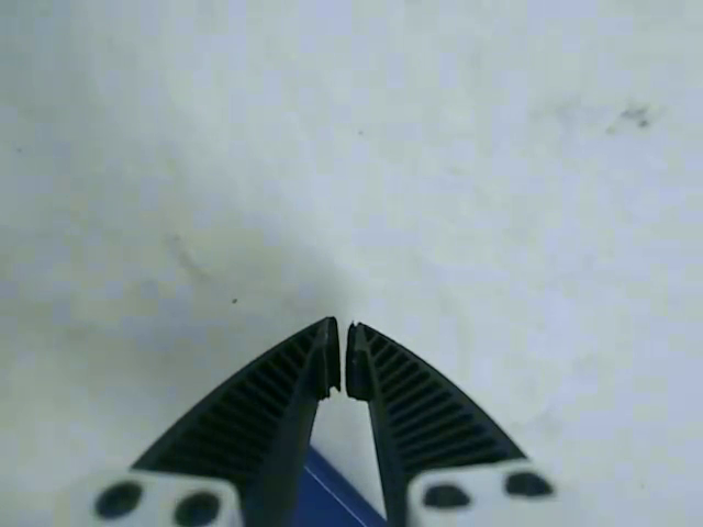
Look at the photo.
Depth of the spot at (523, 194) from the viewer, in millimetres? 145mm
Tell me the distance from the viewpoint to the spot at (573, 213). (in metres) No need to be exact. 0.15m
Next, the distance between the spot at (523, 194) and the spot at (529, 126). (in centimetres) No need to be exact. 2cm
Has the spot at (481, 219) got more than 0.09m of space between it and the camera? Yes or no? Yes
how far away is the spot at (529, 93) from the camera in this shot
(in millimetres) 135mm
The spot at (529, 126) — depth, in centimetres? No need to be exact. 14cm
